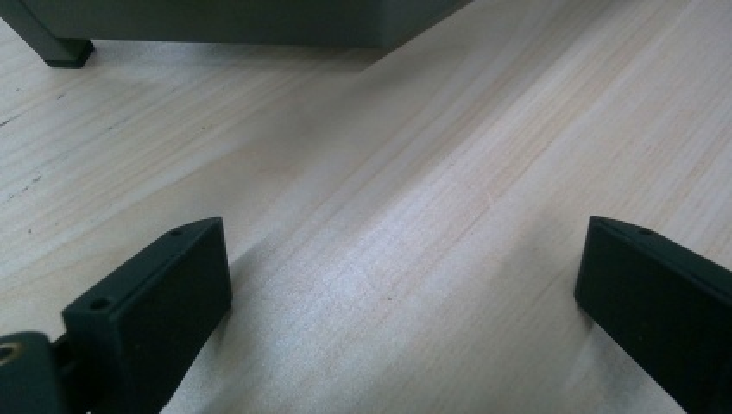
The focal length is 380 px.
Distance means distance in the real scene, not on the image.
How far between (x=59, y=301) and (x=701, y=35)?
0.793ft

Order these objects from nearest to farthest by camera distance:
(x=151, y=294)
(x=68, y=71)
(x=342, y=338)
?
(x=151, y=294), (x=342, y=338), (x=68, y=71)

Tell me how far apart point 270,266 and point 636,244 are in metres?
0.085

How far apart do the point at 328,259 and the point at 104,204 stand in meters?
0.072

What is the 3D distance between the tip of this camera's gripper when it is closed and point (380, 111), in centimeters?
4.5

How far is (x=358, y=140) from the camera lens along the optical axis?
125mm

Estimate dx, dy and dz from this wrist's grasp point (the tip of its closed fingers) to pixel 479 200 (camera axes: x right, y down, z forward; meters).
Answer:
(0.025, -0.009, 0.000)

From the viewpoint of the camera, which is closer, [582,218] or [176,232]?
[176,232]

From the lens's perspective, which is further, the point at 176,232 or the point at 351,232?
the point at 351,232

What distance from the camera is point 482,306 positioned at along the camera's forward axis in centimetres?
9.9

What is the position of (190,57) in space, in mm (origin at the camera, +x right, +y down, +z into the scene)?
(-68, -58, 145)

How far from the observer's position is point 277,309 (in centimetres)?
9.9

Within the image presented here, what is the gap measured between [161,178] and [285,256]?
50 mm

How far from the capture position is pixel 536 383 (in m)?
0.090

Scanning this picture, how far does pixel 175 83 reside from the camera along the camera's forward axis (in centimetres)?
13.8

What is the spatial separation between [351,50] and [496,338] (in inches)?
4.52

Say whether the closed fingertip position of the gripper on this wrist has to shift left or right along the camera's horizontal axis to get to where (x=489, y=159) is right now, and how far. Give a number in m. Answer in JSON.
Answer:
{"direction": "right", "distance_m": 0.030}

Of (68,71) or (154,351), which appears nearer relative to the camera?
(154,351)

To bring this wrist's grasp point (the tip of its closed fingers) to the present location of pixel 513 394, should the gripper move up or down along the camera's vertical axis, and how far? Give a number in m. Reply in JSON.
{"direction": "down", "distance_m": 0.037}

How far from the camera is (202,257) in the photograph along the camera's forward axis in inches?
3.00

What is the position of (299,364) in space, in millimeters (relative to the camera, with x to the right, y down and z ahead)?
(-16, 39, 92)

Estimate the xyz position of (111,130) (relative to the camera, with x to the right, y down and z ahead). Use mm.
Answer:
(-88, -27, 128)

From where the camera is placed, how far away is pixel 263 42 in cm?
12.1

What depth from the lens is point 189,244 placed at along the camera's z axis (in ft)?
0.238

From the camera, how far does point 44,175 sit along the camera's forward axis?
119 mm

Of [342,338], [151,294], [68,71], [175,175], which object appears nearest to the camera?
[151,294]

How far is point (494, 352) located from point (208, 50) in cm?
14.7
